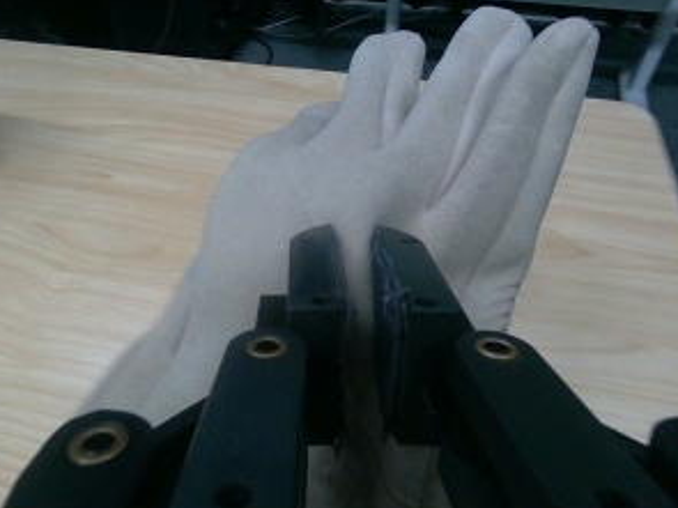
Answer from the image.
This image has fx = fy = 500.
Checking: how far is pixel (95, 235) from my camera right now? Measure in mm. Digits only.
317
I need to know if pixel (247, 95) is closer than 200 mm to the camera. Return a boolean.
false
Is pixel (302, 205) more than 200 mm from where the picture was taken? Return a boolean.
false
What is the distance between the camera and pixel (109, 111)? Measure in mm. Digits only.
421
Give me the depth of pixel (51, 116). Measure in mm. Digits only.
415
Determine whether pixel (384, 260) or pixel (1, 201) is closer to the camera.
pixel (384, 260)
